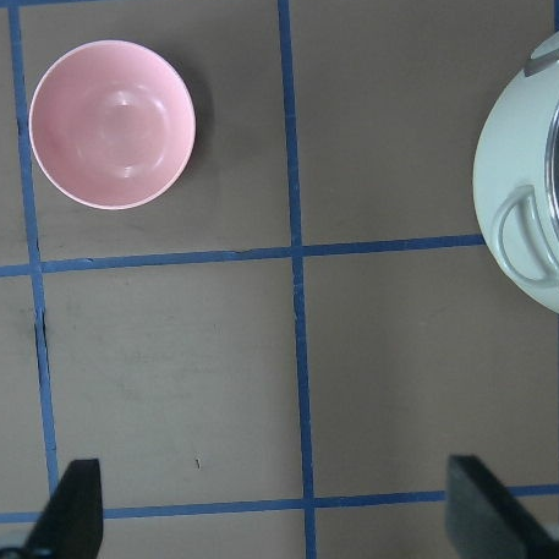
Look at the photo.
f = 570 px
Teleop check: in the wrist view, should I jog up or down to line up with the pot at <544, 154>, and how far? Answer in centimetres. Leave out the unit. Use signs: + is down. -10.9
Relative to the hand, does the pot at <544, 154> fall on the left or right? right
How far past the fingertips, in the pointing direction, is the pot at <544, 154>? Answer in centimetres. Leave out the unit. 22.9
